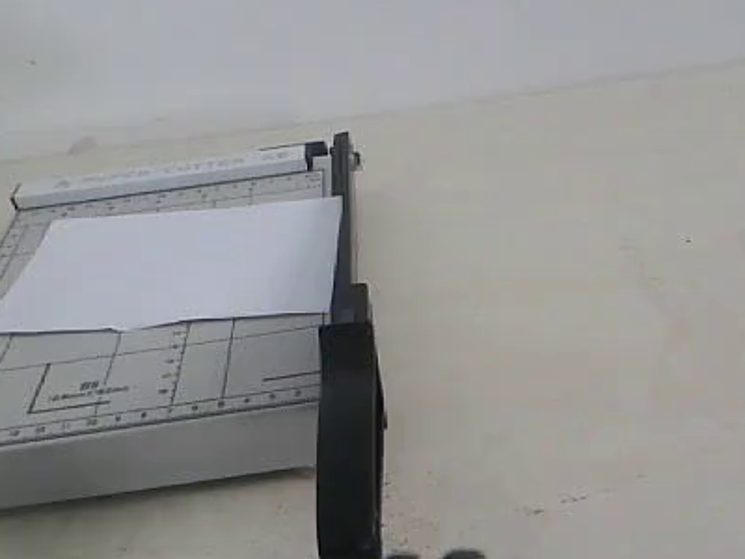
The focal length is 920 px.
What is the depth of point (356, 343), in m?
0.323
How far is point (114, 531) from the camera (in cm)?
36.9
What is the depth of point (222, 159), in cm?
51.7
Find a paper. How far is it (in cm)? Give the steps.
Pixel: (170, 267)
Opposite edges: (13, 281), (336, 255)
Span in the image = sqrt((336 - 13)^2 + (281 - 255)^2) = 324 px
Real span ≈ 16.1 cm
Distance from the camera = focal length * real span / span in the image = 920 * 16.1 / 324 = 45.7 cm
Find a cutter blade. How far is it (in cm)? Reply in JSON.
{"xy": [349, 431], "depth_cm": 28.8}
